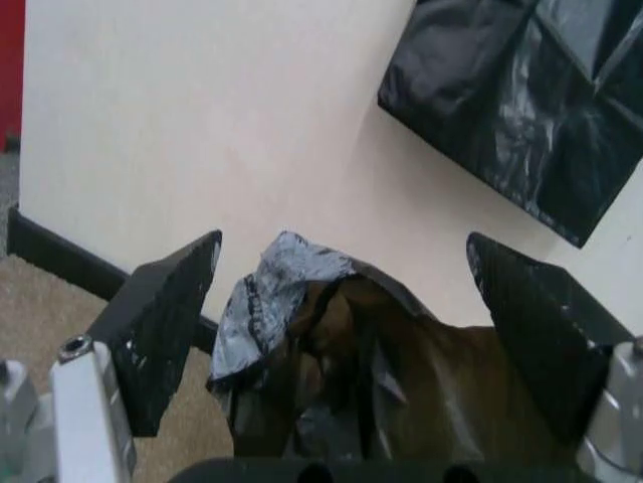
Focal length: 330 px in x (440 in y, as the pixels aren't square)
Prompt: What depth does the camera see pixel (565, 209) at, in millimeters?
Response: ~383 millimeters.

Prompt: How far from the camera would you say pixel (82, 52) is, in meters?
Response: ~0.391 meters.

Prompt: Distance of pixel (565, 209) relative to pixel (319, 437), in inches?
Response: ~13.8 inches.

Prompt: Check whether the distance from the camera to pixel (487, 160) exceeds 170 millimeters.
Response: Yes.

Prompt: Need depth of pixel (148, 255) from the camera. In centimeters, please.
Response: ~48.7 centimeters.

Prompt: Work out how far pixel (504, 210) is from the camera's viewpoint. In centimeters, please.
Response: ~43.5 centimeters.

